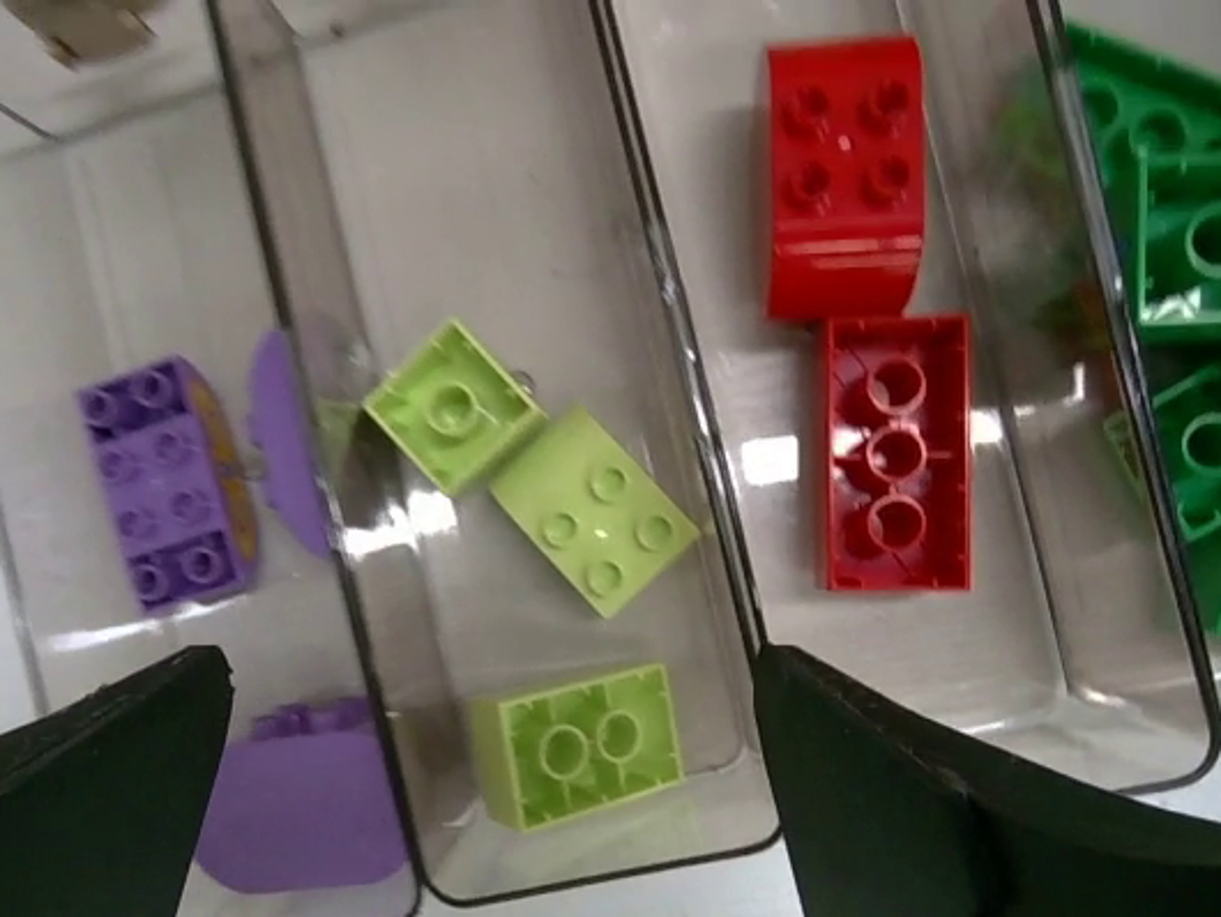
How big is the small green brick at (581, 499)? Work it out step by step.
True size ≈ 4.4 cm
Edges: (532, 446), (654, 578)
Apparent size = √((654 − 532)² + (578 − 446)²) = 180 px
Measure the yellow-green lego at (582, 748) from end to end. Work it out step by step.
True size ≈ 5.0 cm
Edges: (478, 770), (677, 729)
Apparent size = √((677 − 478)² + (770 − 729)²) = 203 px
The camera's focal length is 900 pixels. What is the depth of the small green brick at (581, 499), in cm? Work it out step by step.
Depth = focal length × true size / apparent size = 900 × 4.4 / 180 = 22.0 cm
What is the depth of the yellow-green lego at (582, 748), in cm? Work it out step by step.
Depth = focal length × true size / apparent size = 900 × 5.0 / 203 = 22.2 cm
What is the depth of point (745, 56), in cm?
23.1
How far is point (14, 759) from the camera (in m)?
0.097
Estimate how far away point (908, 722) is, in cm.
10.5
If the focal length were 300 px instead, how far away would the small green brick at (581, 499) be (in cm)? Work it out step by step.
Depth = focal length × true size / apparent size = 300 × 4.4 / 180 = 7.3 cm
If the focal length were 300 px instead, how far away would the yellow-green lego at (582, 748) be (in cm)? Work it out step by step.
Depth = focal length × true size / apparent size = 300 × 5.0 / 203 = 7.4 cm
